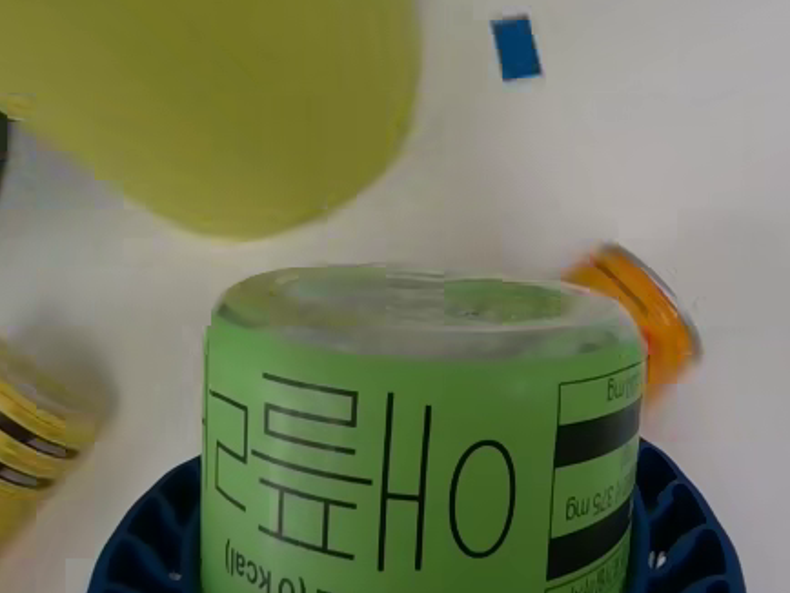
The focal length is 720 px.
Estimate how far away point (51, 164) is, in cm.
35.6
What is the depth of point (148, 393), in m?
0.297
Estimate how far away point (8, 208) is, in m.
0.348
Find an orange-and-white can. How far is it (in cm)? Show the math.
Location: (670, 341)
Endpoints: (595, 253), (680, 376)
Span in pixels = sqrt((680 - 595)^2 + (376 - 253)^2) = 150 px
Physical span ≈ 4.9 cm
Depth = focal length * physical span / span in pixels = 720 * 4.9 / 150 = 23.5 cm
